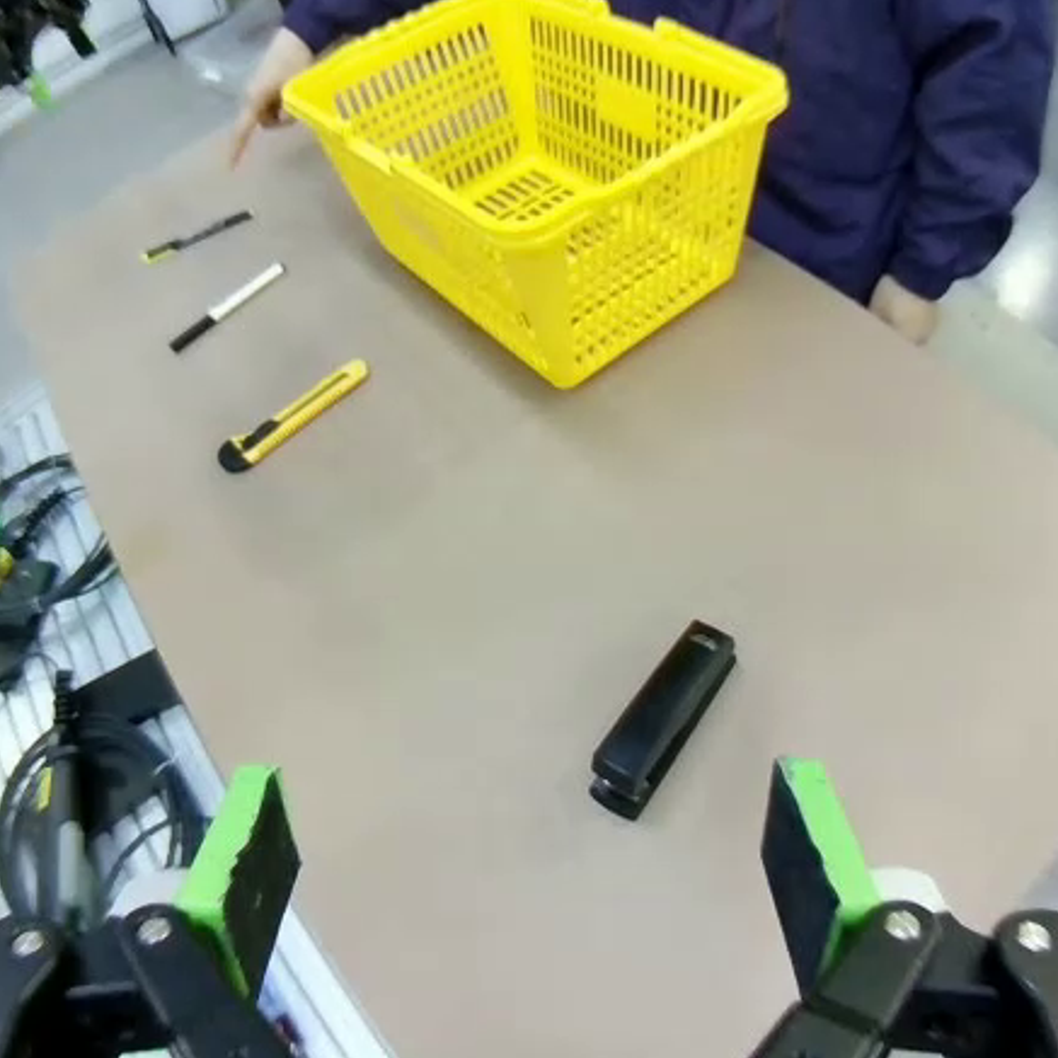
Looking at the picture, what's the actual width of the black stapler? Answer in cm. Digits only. 3.8
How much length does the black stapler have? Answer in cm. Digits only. 12.0
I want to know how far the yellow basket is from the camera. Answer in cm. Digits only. 60.8
